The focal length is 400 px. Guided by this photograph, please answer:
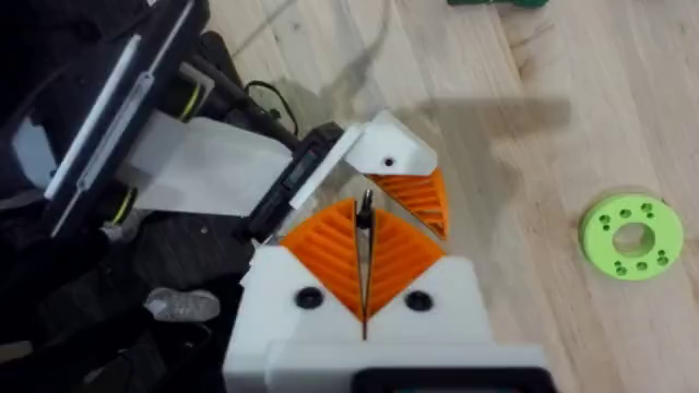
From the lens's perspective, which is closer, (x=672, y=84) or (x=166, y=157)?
(x=166, y=157)

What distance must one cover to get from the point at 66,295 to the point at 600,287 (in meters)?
2.142

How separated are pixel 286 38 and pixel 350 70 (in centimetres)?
8.1

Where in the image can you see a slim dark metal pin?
(365, 219)

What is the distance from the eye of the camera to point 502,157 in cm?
42.7

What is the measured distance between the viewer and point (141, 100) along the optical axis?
0.512 ft

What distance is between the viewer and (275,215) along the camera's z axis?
0.937 ft

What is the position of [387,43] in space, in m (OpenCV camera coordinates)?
(0.035, -0.159, 0.429)

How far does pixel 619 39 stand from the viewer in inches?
15.22

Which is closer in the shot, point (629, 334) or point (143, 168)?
point (143, 168)

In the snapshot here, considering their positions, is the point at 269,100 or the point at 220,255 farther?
the point at 220,255

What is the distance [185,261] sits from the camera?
5.388 feet

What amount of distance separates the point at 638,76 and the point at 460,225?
22.6cm

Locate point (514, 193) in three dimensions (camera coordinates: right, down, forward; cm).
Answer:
(17.3, 0.3, 43.2)

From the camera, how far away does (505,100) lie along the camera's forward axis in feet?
1.367

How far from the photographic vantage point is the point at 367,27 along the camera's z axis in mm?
430

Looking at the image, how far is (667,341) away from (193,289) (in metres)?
1.608

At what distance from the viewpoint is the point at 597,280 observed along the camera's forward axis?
1.419 feet
